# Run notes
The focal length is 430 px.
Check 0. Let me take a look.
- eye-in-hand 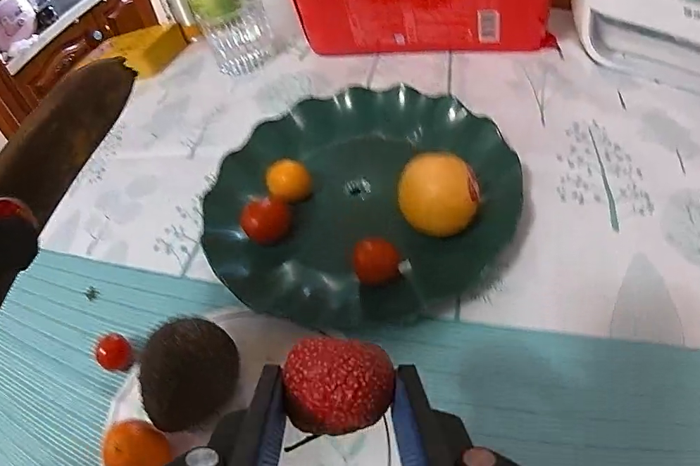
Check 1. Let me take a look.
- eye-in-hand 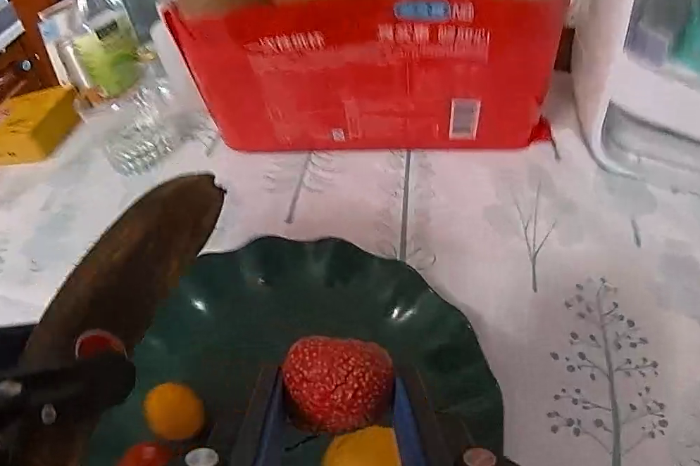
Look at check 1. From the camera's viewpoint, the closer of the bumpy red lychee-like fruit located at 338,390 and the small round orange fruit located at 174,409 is the bumpy red lychee-like fruit.
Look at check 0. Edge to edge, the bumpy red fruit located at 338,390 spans 2.9 cm.
